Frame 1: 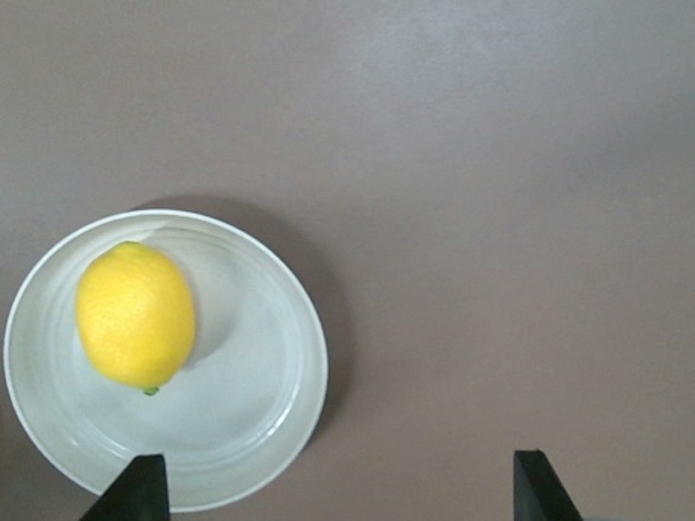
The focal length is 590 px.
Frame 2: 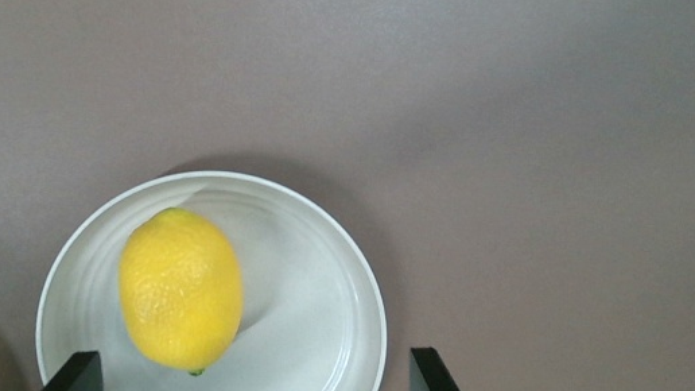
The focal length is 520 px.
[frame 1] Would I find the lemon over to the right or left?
left
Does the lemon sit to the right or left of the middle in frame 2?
left
